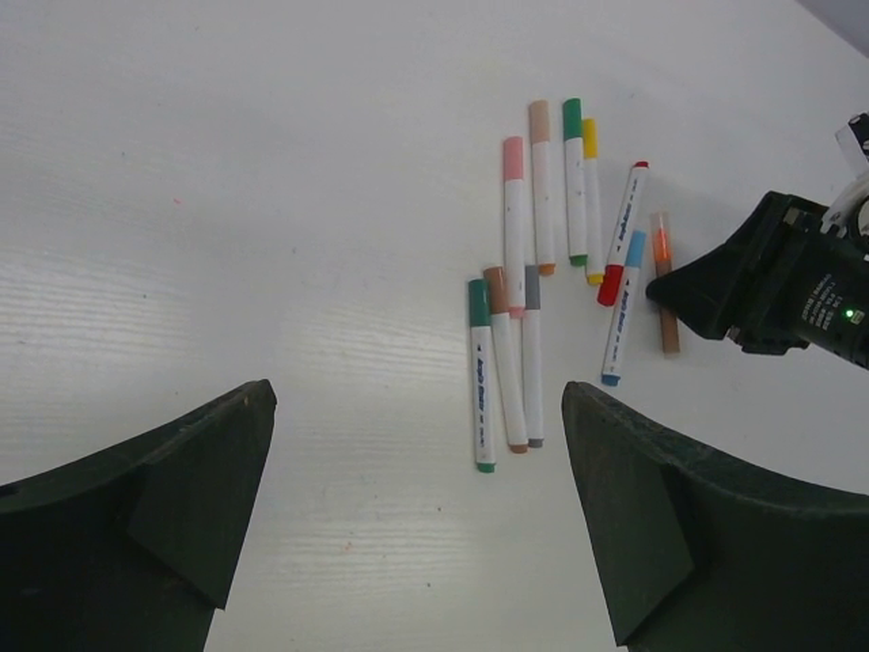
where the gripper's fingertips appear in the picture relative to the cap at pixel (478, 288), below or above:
Below.
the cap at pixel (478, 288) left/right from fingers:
32 mm to the right.
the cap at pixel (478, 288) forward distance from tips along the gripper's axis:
151 mm.
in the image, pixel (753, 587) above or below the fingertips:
Below.
